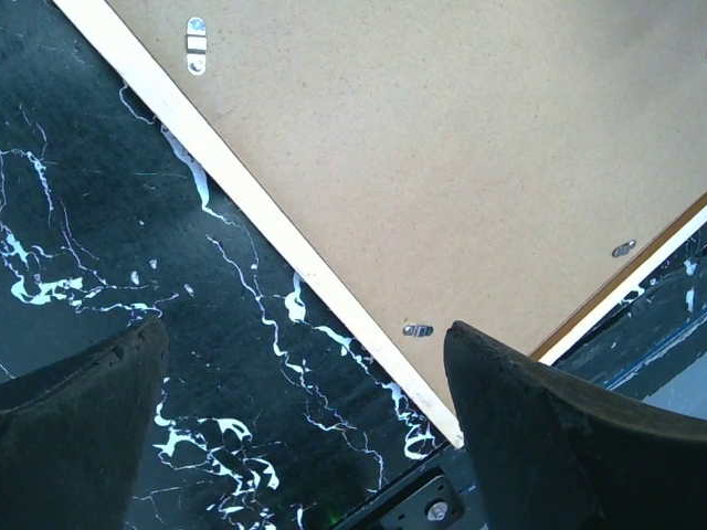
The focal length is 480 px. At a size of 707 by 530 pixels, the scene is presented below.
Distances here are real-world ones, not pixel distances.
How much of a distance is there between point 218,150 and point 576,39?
8.60 inches

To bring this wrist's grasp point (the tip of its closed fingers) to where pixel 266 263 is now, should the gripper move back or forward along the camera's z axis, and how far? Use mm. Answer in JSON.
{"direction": "forward", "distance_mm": 116}

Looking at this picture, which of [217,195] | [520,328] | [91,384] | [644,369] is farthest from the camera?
[644,369]

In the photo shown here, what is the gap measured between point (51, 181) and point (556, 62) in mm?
279

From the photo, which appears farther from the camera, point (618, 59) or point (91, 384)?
point (618, 59)

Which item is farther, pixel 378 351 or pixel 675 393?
pixel 675 393

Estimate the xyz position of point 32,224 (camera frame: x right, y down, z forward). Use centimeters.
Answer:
(-14.7, -1.9, 20.6)

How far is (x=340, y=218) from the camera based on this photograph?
262 millimetres

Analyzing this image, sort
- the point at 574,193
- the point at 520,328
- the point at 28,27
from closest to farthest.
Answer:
the point at 28,27 → the point at 574,193 → the point at 520,328

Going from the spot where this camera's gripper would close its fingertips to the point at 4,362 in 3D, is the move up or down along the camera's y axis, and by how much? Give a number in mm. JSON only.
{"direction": "down", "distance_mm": 30}

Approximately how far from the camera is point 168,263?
24.0 centimetres

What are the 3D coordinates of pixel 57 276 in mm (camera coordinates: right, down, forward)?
(-143, 6, 219)

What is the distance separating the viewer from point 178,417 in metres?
0.28

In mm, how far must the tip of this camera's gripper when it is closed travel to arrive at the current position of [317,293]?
115

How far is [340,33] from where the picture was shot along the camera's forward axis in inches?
9.04

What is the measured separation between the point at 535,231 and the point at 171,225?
0.23 metres

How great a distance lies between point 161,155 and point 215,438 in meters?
0.18

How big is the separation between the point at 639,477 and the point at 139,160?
0.722 ft

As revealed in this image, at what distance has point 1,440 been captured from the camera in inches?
2.56

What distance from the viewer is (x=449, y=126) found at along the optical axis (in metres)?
0.27

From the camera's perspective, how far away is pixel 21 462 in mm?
70

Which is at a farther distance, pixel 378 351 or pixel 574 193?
pixel 574 193

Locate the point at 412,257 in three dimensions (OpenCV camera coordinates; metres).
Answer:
(0.035, -0.004, 0.293)

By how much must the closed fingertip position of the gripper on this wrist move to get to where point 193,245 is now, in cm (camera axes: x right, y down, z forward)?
(-6.8, -2.9, 9.5)

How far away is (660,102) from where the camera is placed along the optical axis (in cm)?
33.8

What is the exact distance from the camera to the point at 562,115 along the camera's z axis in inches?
11.93
